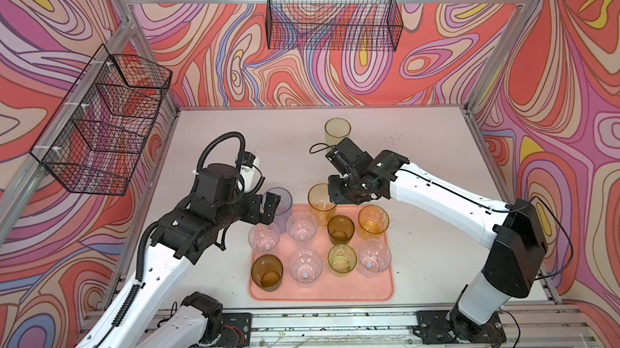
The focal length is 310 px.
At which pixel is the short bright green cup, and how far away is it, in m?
(342, 258), 0.851 m
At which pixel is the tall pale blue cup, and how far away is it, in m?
(280, 220), 0.849 m
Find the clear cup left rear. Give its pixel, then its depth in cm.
(264, 238), 88.4 cm
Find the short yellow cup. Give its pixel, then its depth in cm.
(372, 221), 92.1 cm
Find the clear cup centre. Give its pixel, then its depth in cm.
(374, 256), 85.4 cm
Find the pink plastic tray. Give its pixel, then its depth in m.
(311, 263), 0.831 m
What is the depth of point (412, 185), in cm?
53.5
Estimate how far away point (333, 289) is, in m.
0.815
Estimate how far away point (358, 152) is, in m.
0.642
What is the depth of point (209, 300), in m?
0.679
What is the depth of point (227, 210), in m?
0.590
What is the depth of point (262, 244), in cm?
87.4
